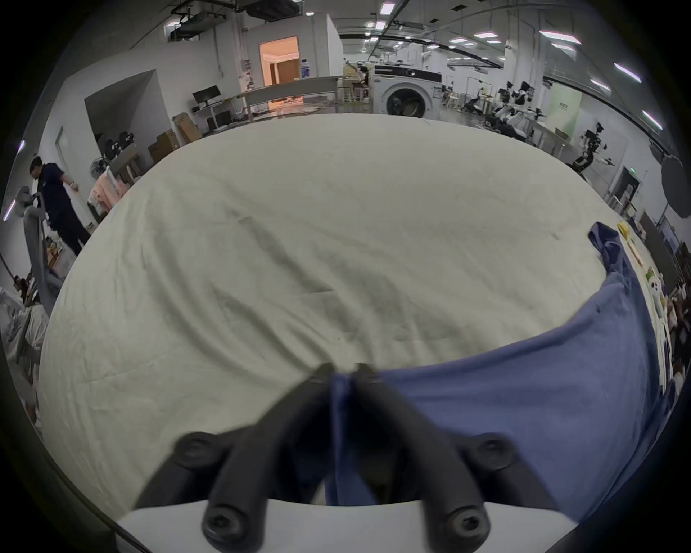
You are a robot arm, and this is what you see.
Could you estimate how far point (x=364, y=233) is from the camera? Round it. About 17 cm
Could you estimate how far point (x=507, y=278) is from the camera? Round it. About 14 cm
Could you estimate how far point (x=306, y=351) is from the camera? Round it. About 12 cm
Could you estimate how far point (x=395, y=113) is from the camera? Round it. About 142 cm
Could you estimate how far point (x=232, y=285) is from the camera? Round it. About 14 cm
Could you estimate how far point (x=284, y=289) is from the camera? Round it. About 14 cm
